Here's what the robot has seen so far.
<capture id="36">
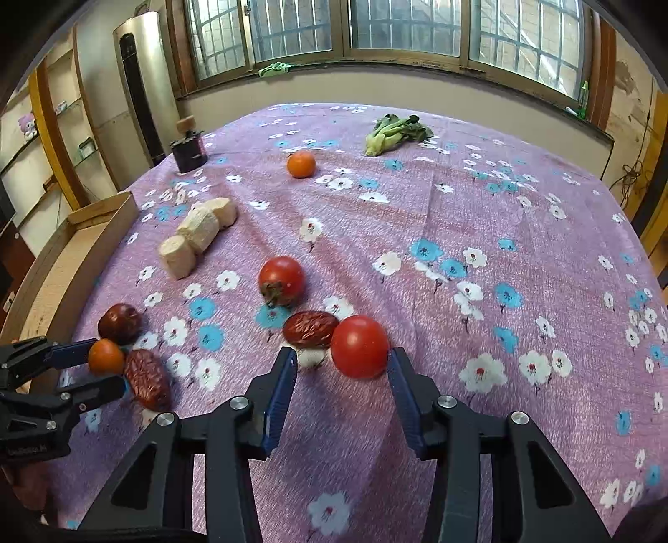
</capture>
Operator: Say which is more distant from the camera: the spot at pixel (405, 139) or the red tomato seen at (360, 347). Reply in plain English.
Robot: It's the spot at pixel (405, 139).
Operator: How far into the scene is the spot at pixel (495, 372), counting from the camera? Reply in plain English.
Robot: Estimated at 117 mm.
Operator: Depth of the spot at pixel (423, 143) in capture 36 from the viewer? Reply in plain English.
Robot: It's 338 mm away.
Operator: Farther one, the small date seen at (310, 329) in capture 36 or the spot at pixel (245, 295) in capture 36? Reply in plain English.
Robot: The spot at pixel (245, 295) in capture 36.
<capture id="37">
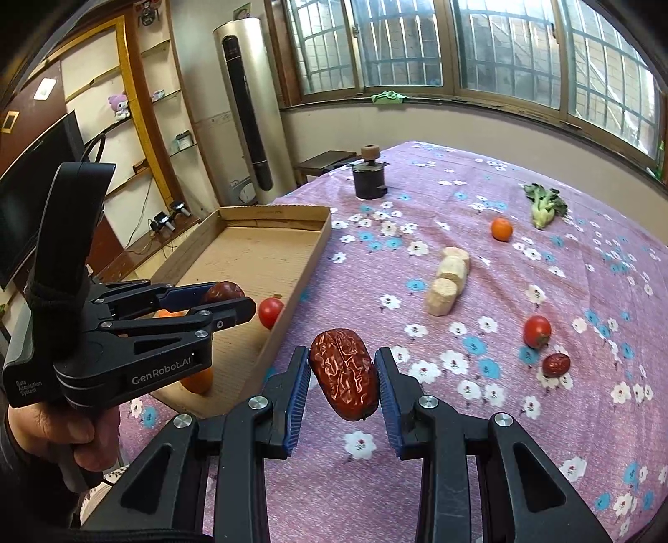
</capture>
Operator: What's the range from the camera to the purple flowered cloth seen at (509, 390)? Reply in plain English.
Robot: 170 mm, roughly.
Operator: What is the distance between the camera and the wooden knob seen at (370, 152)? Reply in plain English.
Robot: 391 mm or so.
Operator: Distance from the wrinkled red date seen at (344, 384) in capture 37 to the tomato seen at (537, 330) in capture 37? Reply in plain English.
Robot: The distance is about 190 mm.
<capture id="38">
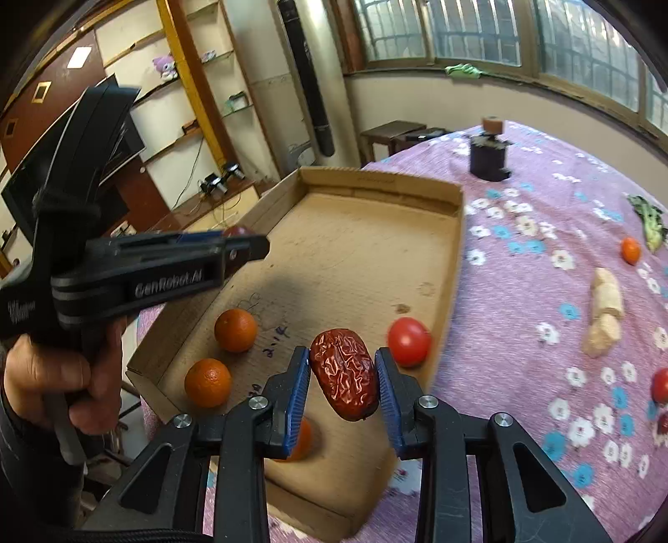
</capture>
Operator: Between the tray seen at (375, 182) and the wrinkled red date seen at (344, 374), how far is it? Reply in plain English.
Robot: 232 mm or so.
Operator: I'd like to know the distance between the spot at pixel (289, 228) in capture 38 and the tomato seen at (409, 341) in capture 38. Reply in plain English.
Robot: Roughly 191 mm.
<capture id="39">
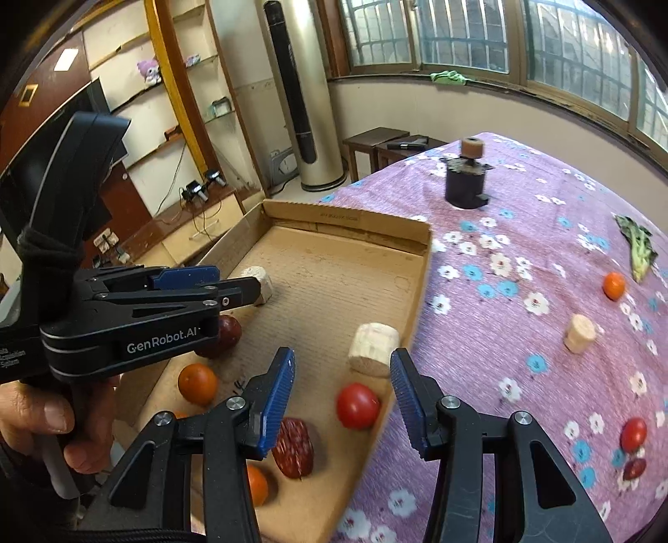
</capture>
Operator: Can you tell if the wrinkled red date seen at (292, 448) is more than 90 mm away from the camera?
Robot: yes
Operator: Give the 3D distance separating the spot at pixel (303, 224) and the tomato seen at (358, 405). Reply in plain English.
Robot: ~217 mm
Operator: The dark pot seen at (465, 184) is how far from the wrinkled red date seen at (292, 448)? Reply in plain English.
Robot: Roughly 333 mm.
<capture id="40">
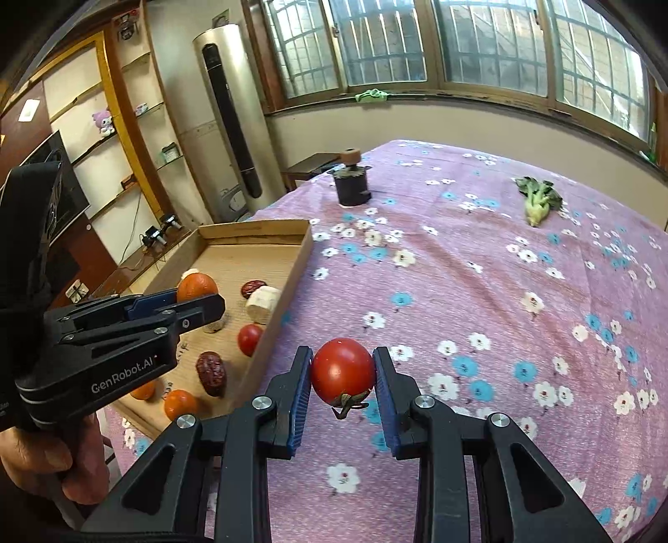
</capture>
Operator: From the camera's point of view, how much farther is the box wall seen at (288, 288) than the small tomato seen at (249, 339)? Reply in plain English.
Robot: The box wall seen at (288, 288) sits 41 mm further back.
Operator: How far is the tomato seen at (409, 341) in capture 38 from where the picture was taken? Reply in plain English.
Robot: 150 mm.
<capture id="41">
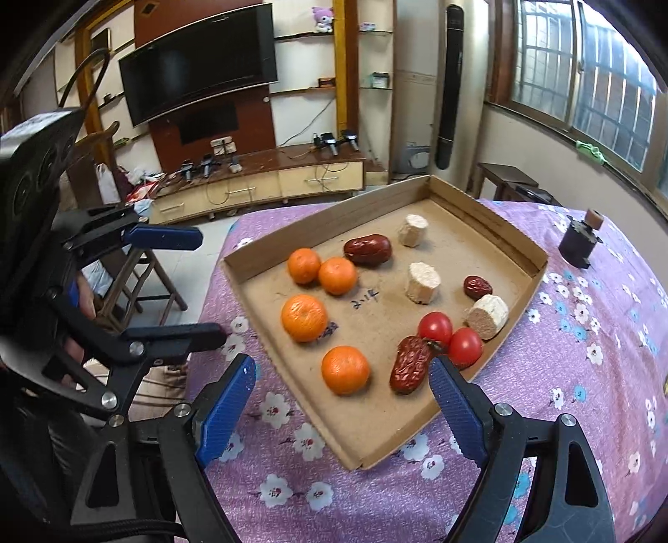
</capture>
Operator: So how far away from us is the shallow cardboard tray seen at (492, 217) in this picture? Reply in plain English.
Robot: Looks like 276 mm.
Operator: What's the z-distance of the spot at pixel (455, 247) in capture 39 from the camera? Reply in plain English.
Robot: About 261 mm.
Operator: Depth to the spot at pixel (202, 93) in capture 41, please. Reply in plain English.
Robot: Close to 1220 mm.
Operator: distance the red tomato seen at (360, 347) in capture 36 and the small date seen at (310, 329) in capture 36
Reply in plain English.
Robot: 32 mm
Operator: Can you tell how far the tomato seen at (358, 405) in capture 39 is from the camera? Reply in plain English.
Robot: Approximately 147 mm.
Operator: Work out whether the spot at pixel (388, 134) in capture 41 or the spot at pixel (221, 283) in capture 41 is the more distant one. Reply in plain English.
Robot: The spot at pixel (388, 134) in capture 41 is more distant.
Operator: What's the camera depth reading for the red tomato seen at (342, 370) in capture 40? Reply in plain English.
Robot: It's roughly 100 mm from the lens.
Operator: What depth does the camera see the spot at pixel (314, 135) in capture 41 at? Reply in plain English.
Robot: The spot at pixel (314, 135) in capture 41 sits about 1814 mm away.
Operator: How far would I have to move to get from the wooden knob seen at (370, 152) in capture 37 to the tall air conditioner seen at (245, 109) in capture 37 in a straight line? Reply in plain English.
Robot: Best guess: 1654 mm.
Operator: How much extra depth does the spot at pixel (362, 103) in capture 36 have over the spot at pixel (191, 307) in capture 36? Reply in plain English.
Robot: It's 862 mm farther away.
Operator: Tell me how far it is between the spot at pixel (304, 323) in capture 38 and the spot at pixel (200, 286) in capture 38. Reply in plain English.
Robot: roughly 105 mm
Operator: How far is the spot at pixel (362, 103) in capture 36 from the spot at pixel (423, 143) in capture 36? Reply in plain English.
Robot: Close to 975 mm.
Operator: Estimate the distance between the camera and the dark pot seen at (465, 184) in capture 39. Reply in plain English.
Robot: About 283 mm.
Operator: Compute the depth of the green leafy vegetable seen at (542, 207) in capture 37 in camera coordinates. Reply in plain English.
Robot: 322 mm.
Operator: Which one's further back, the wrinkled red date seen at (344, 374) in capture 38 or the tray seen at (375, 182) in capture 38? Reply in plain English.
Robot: the tray
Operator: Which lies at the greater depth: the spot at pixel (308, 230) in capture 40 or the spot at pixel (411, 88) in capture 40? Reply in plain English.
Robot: Farther: the spot at pixel (411, 88) in capture 40
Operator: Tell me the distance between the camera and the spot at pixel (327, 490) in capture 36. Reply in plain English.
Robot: I'd estimate 94 mm.
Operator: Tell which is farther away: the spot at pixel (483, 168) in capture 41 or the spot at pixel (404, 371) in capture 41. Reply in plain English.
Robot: The spot at pixel (483, 168) in capture 41 is the more distant one.
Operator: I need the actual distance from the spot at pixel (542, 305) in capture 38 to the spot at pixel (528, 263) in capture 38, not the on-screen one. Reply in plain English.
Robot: Approximately 50 mm.
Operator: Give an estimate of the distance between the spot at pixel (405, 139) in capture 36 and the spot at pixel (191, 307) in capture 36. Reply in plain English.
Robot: Best guess: 359 mm.
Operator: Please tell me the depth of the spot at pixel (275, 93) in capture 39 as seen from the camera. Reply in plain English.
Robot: The spot at pixel (275, 93) in capture 39 sits about 1576 mm away.
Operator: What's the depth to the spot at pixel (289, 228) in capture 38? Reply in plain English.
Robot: It's 279 mm away.
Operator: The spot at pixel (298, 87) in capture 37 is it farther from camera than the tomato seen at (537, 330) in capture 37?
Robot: yes
